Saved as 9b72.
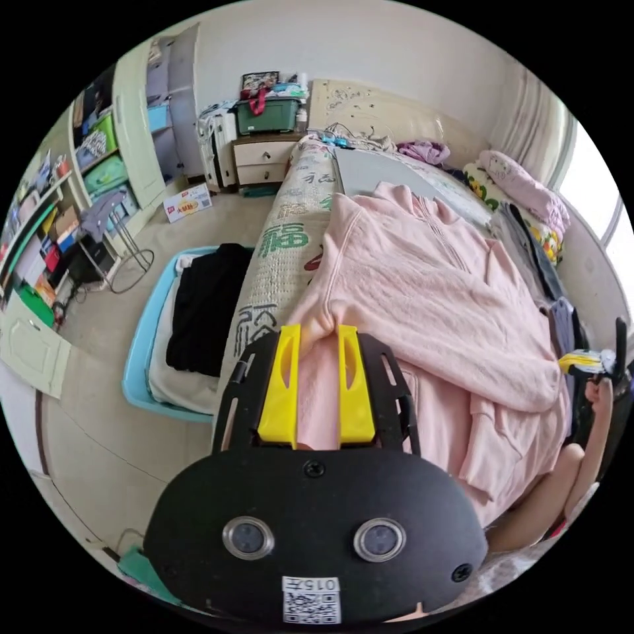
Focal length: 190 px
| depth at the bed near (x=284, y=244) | 326 millimetres |
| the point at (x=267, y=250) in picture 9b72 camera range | 329 millimetres |
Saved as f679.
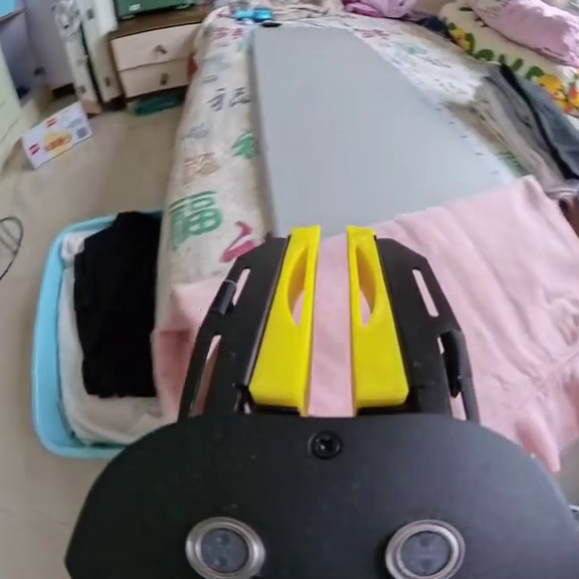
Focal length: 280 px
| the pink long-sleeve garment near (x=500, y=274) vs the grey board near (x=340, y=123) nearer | The pink long-sleeve garment |
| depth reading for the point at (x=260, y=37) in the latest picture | 848 millimetres |
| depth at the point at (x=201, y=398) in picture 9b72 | 404 millimetres |
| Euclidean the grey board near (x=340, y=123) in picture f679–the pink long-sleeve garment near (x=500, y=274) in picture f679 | 458 millimetres |
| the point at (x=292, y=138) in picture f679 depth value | 510 millimetres |
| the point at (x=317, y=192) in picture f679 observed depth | 440 millimetres |
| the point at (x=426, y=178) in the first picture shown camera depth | 802 millimetres |
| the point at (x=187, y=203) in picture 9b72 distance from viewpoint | 1161 millimetres |
